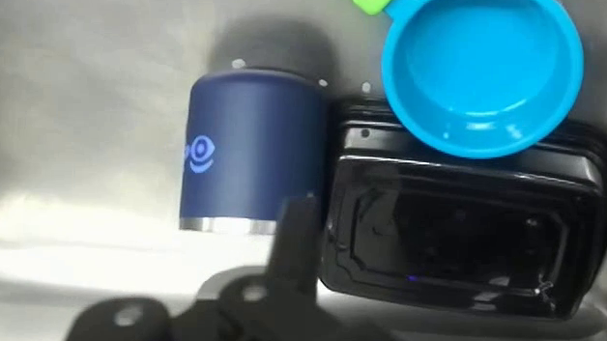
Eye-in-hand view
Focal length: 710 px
Question: Please say whether the blue cup is too wide for gripper fingers that open to 15 cm. Yes or no?
Answer: no

Question: Moving the black box @ (474, 232) toward the blue cup: is that a move to the left or to the right in this view?
Answer: left

Question: Compared to the blue cup, does the light-blue pot @ (481, 63) lie to the left or the right in this wrist-camera image?
Answer: right

Question: As seen in the frame, should the black box @ (474, 232) be carried up or down to reach the light-blue pot @ (481, 63)?
Answer: up

Question: If the robot picked up the blue cup, which way would it have to carry it in the image to reach the light-blue pot @ (481, 63), down or up?
Answer: up

